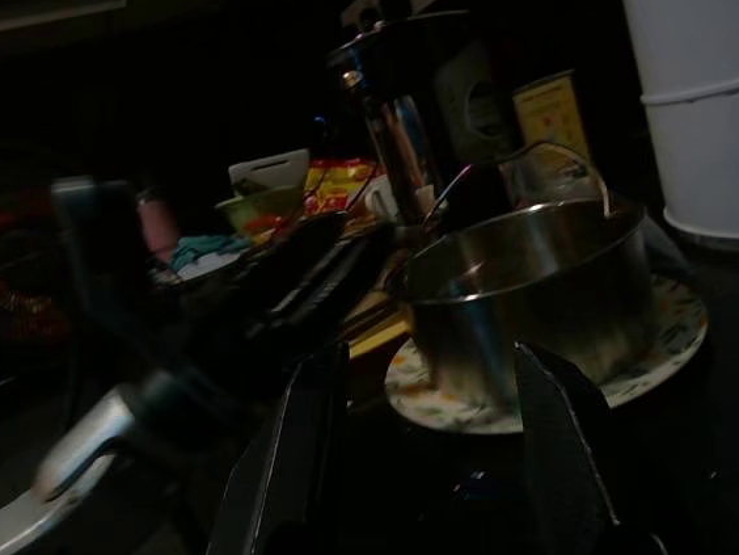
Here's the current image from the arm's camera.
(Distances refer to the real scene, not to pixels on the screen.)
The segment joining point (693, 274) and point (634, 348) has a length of 4.1 inches.
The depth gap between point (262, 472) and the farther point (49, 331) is 28.8 inches.
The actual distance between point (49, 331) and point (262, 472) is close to 34.0 inches.
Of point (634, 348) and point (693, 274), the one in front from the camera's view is point (634, 348).
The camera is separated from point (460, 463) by 9.8 inches.
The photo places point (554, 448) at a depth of 3.3 inches.
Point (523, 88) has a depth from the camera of 23.7 inches.
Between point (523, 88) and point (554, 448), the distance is 23.2 inches.
